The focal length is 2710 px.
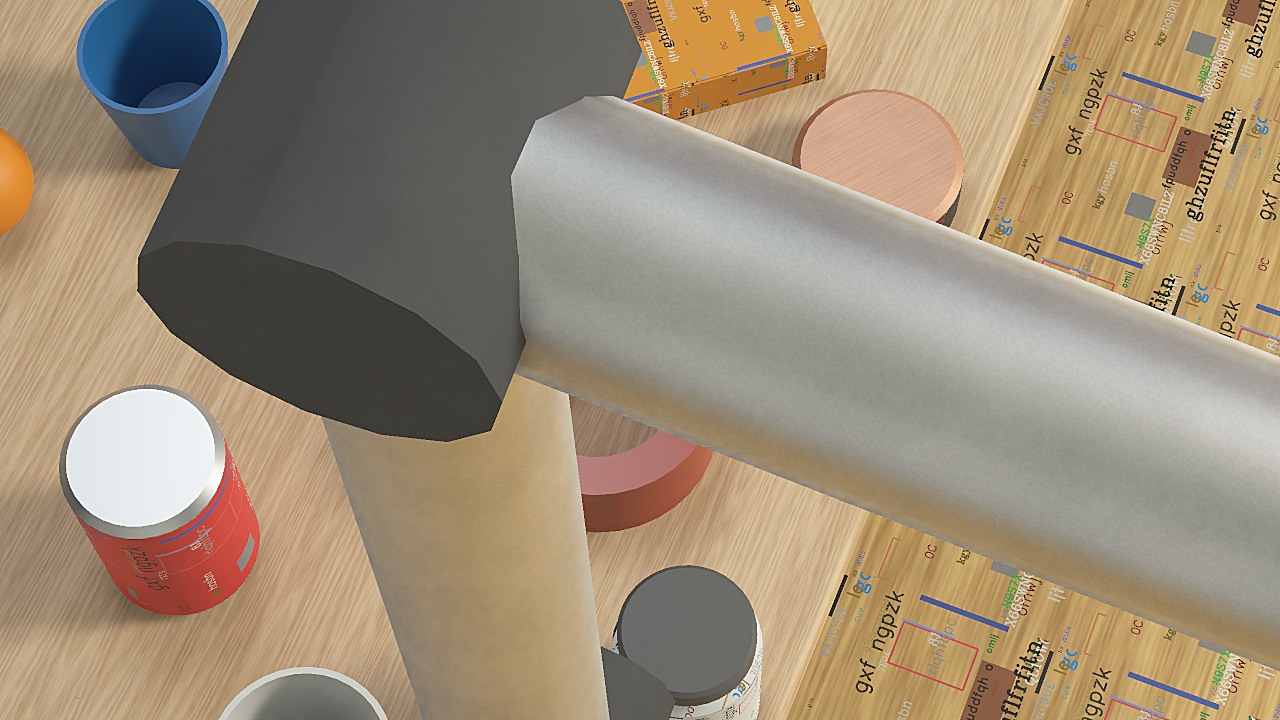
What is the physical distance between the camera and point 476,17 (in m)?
0.586

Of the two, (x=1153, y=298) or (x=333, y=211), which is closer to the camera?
(x=333, y=211)

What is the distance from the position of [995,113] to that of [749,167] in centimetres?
80.4

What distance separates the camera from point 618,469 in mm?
1255

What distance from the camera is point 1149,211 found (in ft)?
7.655

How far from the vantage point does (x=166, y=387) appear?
3.980ft

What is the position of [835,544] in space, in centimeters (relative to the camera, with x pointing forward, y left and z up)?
(128.8, -9.3, -8.8)

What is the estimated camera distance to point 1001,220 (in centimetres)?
233.3

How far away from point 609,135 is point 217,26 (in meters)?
0.775

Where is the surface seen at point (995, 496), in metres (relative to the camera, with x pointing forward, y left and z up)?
(0.592, -0.078, -0.030)

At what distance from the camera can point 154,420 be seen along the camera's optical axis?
1203 mm

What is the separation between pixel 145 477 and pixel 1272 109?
143.7 centimetres

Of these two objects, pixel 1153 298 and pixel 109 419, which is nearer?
pixel 109 419

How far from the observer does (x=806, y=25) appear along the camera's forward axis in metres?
1.373

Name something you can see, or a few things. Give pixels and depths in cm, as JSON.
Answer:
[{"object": "can", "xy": [160, 499], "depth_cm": 118.7}, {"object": "cup", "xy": [154, 70], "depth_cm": 138.7}]

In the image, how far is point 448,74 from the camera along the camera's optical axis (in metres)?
0.580

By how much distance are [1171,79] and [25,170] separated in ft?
4.297

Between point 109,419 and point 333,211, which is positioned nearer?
point 333,211
